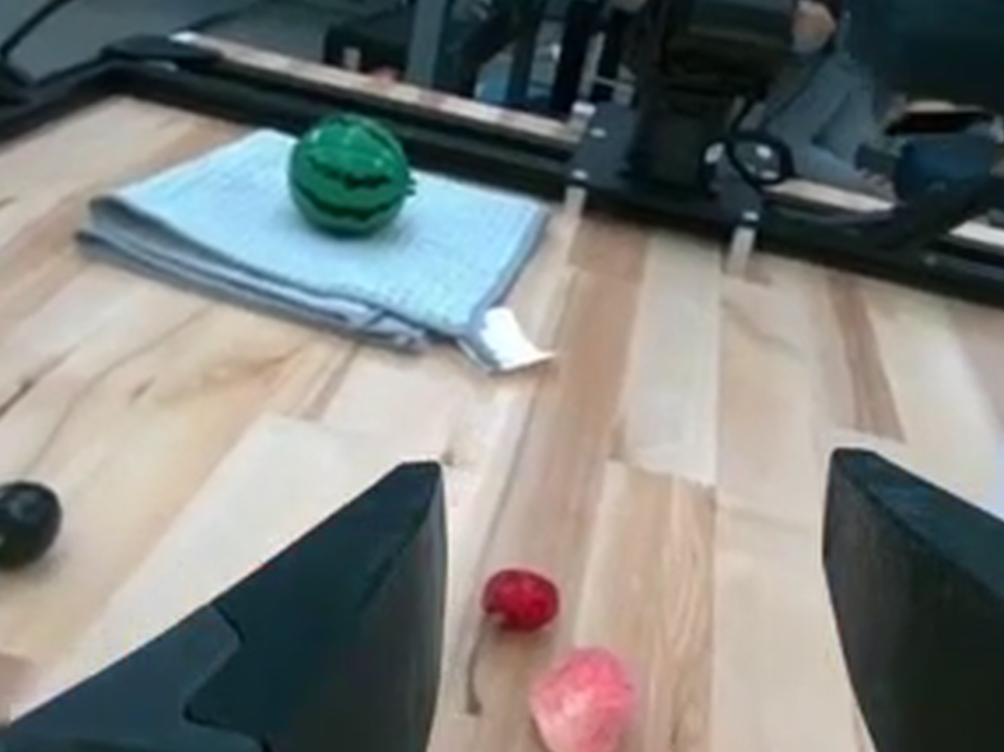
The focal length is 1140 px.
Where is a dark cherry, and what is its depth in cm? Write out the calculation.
Location: (15, 526)
Opposite edges: (15, 480), (15, 568)
Size in the image = 568 - 480 = 88 px
Physical size ≈ 2.5 cm
Distance = focal length * physical size / size in the image = 1140 * 2.5 / 88 = 32.4 cm
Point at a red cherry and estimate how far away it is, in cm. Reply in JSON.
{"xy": [515, 603], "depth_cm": 34.1}
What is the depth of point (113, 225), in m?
0.522
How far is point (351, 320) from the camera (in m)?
0.498
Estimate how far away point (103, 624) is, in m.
0.314
